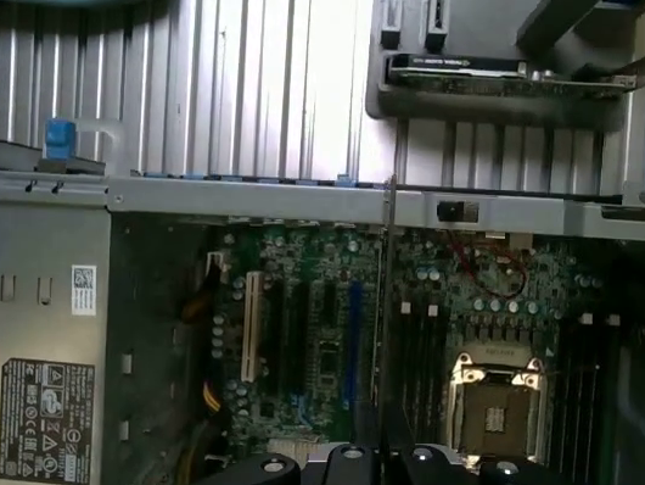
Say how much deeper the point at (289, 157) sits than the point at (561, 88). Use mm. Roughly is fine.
91mm
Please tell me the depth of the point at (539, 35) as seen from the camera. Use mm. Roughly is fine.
348mm
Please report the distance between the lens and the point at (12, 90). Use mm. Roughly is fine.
422mm
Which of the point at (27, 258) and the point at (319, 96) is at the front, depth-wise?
the point at (27, 258)
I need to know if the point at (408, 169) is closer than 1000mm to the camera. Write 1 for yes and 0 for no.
1
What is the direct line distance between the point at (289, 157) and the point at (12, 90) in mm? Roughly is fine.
251mm
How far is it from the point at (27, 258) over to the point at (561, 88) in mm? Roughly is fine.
340mm
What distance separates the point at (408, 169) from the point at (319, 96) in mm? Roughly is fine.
97mm
